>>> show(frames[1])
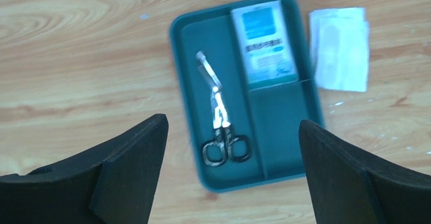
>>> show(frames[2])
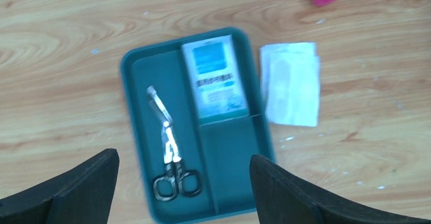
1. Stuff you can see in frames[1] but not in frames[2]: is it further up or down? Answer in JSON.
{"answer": "down"}
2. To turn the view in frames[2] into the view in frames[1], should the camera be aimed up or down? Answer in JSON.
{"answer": "down"}
